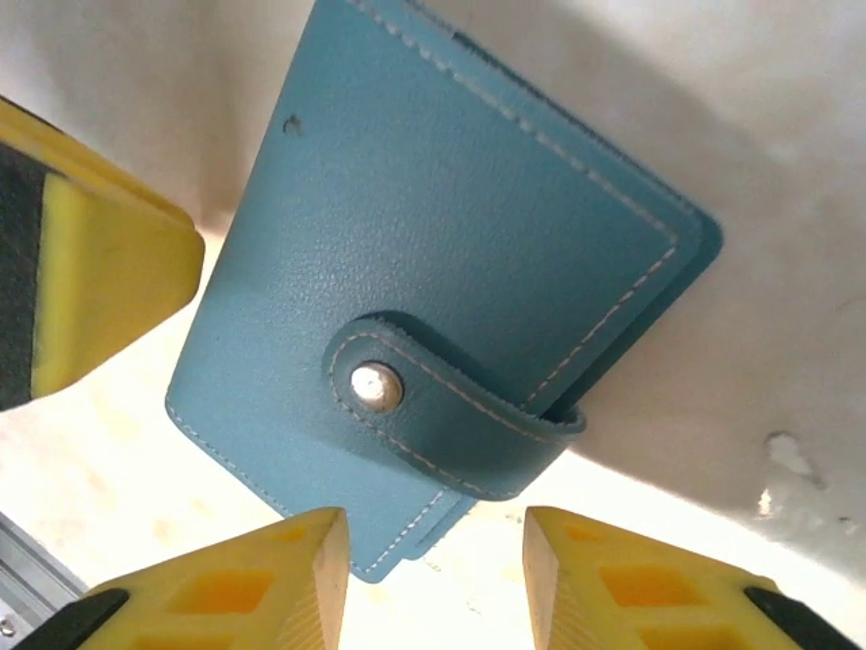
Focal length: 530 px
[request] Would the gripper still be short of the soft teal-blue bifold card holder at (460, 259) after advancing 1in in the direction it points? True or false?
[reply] false
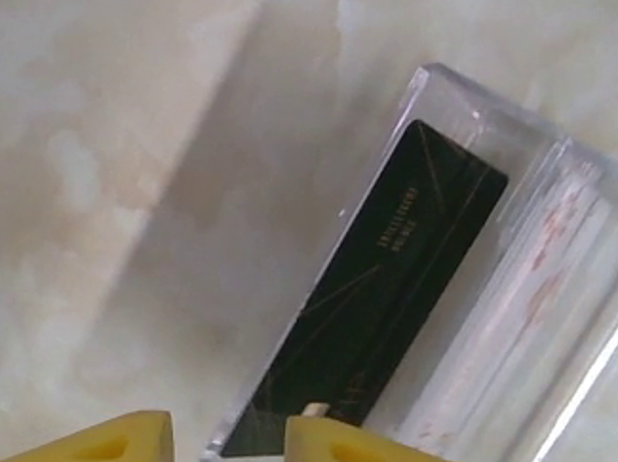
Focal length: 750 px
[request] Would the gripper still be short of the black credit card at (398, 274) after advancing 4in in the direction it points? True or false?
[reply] false
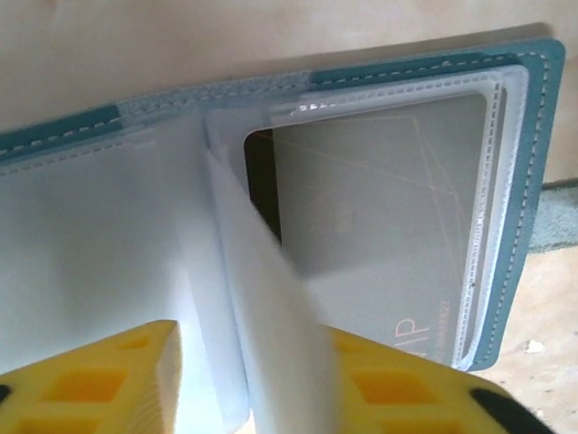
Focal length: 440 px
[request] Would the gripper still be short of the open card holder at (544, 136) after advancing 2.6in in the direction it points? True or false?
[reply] false
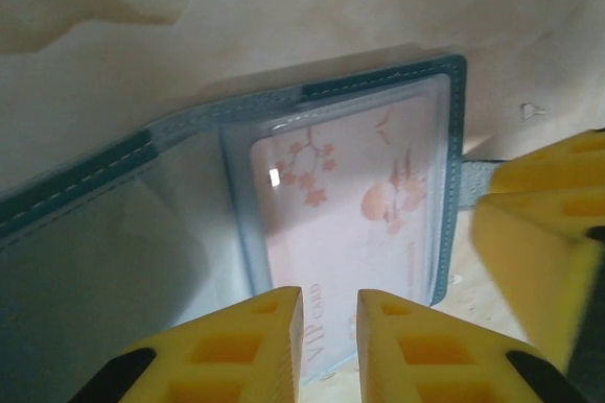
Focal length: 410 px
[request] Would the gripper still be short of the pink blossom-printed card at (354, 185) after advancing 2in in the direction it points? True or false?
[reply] false
